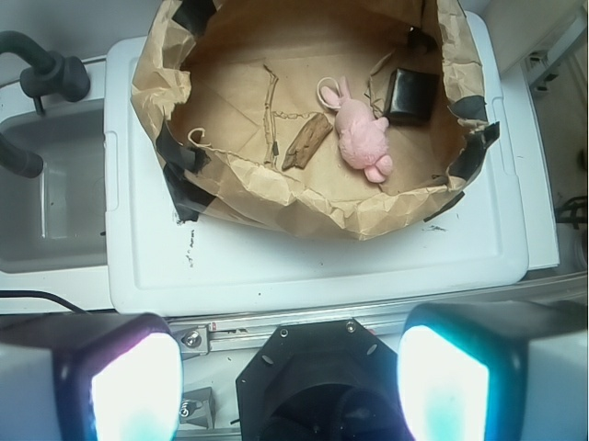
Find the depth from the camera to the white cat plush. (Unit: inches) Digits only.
no white cat plush visible

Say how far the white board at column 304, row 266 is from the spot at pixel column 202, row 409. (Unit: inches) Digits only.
6.6

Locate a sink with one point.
column 46, row 193

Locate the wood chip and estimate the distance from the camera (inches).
column 307, row 143, 12.0 in

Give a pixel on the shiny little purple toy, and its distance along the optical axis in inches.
not in view

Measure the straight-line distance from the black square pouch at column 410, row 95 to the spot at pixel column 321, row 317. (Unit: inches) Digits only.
9.1

